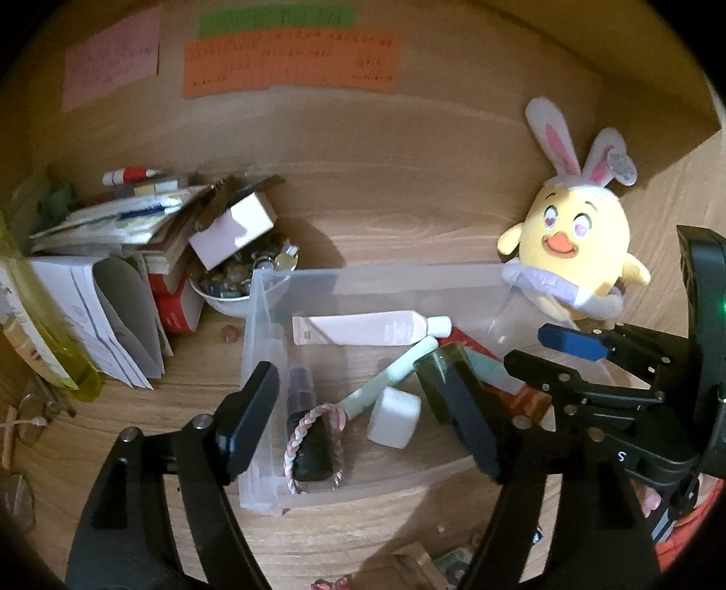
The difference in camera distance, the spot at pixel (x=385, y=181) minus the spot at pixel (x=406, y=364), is 66 mm.
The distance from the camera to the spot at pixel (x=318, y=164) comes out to 259 mm.
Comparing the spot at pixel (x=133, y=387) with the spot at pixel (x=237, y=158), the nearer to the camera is the spot at pixel (x=133, y=387).
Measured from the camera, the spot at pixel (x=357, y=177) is 276 mm away.
